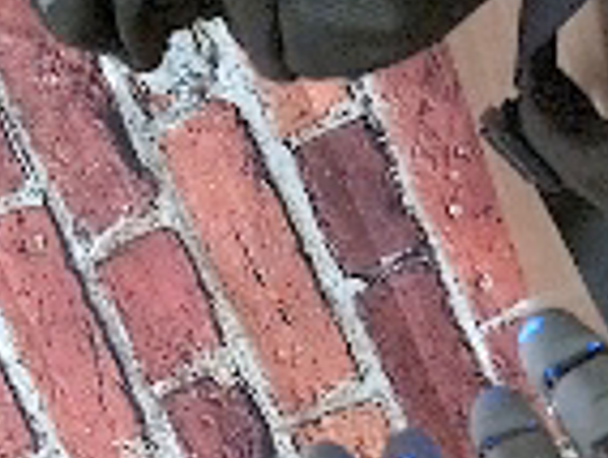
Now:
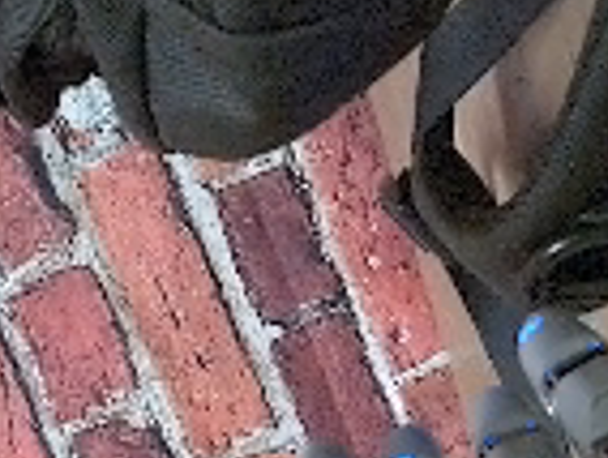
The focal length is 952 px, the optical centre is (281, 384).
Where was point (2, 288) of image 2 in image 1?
[88, 254]
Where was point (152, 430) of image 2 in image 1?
[237, 387]
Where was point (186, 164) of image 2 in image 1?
[270, 117]
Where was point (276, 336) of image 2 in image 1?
[358, 289]
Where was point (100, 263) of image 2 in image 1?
[183, 224]
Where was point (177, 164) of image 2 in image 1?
[258, 120]
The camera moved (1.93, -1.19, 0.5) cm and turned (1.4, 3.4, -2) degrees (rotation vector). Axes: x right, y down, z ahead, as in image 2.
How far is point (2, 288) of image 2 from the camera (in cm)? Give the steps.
In image 1: (88, 254)
Lens distortion: small, but non-square pixels can throw off triangulation
Depth by eye ≈ 60.7 cm
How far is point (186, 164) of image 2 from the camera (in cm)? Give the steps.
In image 1: (270, 117)
Lens distortion: small, but non-square pixels can throw off triangulation
Depth by eye ≈ 60.5 cm
